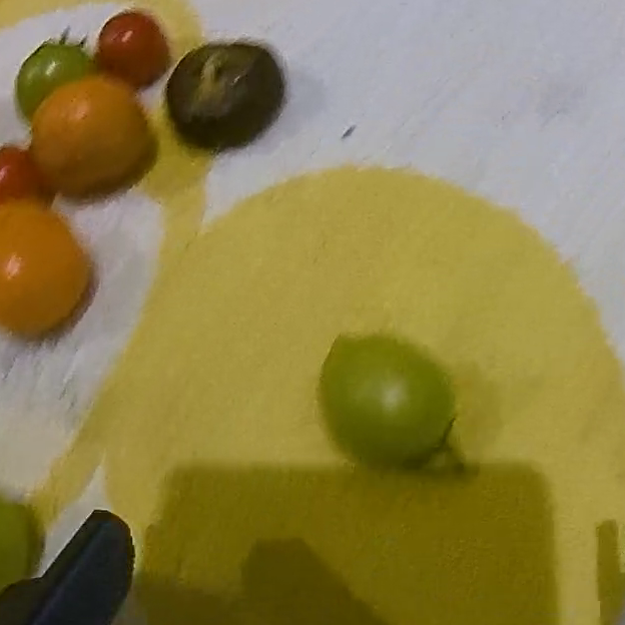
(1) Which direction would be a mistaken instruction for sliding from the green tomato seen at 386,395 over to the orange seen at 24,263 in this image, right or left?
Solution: right
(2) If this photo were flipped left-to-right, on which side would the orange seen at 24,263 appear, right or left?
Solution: right
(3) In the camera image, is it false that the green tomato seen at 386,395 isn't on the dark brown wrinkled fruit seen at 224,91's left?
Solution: no
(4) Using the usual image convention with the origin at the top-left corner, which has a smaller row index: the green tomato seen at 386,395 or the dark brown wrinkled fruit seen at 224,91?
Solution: the dark brown wrinkled fruit
